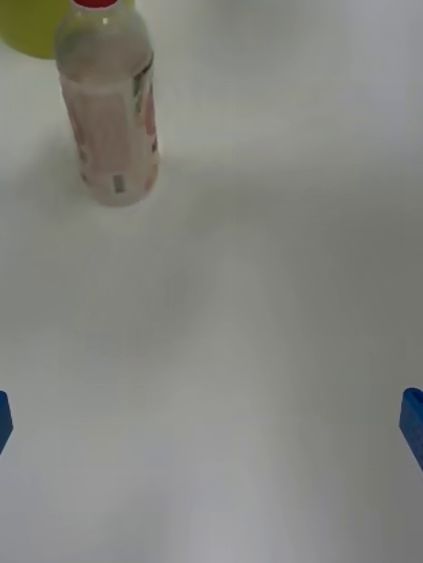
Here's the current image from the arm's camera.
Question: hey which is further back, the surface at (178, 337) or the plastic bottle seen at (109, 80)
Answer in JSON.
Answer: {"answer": "surface at (178, 337)"}

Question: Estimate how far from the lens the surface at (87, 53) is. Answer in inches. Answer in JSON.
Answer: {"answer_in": 13.2}

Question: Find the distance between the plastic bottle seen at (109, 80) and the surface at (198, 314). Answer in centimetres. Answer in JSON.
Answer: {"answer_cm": 19.0}

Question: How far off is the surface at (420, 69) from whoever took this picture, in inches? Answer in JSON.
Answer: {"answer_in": 22.8}

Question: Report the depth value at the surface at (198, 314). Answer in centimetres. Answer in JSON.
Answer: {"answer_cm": 43.2}

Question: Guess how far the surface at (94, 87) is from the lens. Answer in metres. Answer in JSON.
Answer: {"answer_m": 0.351}

